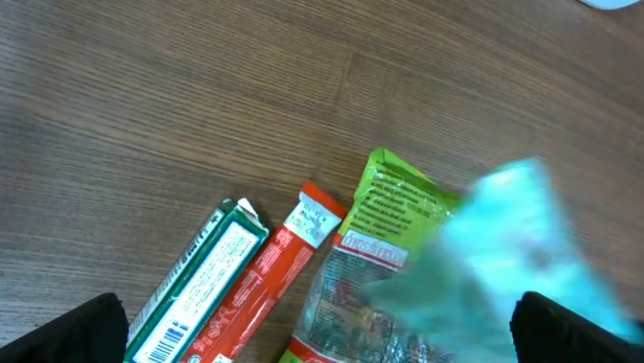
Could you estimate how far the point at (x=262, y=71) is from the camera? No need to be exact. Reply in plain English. In this image, the depth of the point at (x=262, y=71) is roughly 24cm.
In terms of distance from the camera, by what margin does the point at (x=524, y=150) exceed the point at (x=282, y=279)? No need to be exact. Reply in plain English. The additional distance from the camera to the point at (x=524, y=150), beyond the point at (x=282, y=279), is 7cm.
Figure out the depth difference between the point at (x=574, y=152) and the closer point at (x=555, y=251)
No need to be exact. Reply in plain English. The depth of the point at (x=574, y=152) exceeds that of the point at (x=555, y=251) by 18cm.
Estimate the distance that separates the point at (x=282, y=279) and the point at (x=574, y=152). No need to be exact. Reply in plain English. The 3D distance between the point at (x=282, y=279) and the point at (x=574, y=152) comes to 27cm.
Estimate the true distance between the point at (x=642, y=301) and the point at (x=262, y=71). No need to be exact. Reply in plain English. The point at (x=262, y=71) lies at a distance from the point at (x=642, y=301) of about 42cm.
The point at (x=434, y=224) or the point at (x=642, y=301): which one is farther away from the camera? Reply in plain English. Between the point at (x=434, y=224) and the point at (x=642, y=301), the more distant from the lens is the point at (x=642, y=301).
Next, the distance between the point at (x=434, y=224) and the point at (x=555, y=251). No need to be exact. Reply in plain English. Taking depth into account, the point at (x=434, y=224) and the point at (x=555, y=251) are 11cm apart.
